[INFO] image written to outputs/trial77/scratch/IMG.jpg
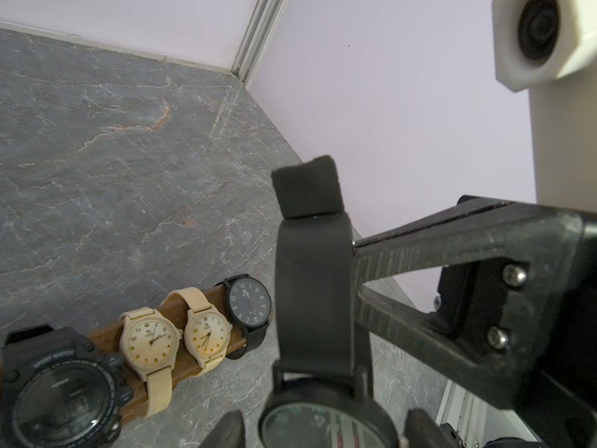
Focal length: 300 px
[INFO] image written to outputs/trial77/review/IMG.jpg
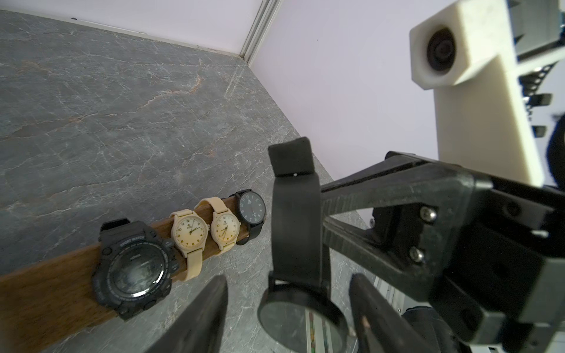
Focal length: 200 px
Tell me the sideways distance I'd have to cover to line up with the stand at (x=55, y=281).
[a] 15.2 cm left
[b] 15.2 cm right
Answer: a
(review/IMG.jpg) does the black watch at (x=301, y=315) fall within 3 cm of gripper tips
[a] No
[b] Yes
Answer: b
